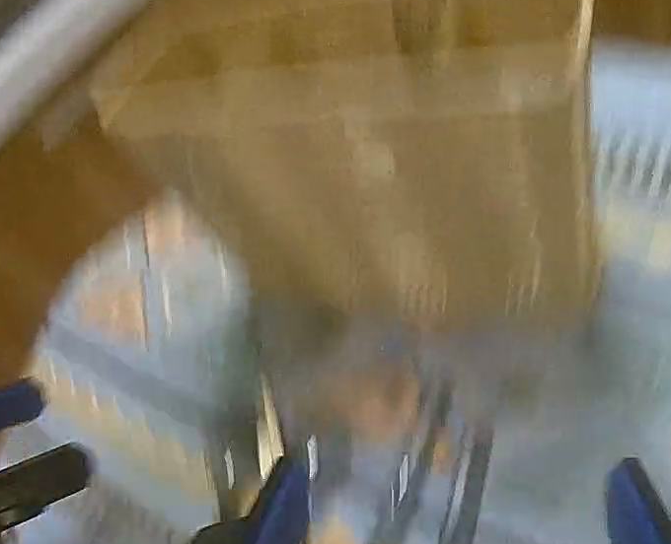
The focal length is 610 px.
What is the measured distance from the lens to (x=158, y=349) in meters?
0.374

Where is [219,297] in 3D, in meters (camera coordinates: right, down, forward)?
(-0.074, 0.015, 0.381)

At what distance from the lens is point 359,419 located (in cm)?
29.4

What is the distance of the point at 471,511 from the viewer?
24.6 cm

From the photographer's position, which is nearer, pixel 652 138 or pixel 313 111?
pixel 313 111

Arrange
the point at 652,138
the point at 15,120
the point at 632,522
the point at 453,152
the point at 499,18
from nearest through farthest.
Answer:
the point at 632,522
the point at 453,152
the point at 499,18
the point at 652,138
the point at 15,120

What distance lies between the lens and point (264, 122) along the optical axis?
205mm

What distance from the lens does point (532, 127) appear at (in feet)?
0.561

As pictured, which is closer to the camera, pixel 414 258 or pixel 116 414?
pixel 414 258

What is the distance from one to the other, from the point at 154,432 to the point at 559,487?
0.742 ft

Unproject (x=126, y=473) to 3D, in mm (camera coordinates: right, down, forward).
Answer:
(-126, 113, 328)

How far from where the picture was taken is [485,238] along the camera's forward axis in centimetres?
22.2

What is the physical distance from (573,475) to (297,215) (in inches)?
6.38

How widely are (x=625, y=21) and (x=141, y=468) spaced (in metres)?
0.929

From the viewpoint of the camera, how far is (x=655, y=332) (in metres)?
0.262

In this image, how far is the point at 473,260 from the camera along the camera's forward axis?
23.6cm

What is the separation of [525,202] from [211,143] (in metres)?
0.117

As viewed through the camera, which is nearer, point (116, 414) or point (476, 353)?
point (476, 353)

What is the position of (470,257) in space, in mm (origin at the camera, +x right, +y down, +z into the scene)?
(52, -6, 234)

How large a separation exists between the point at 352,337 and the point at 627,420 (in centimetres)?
14.7

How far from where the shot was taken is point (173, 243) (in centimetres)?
43.1

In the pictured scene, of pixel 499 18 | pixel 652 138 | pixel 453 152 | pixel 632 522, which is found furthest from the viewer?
pixel 652 138

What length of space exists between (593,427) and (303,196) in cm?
16.1
